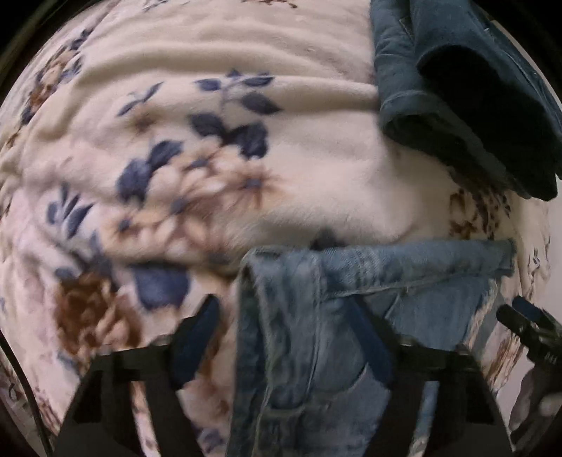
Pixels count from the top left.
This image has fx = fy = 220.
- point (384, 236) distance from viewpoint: 0.16 metres
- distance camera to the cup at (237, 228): not found
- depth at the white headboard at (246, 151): not found
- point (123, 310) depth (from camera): 0.14 metres
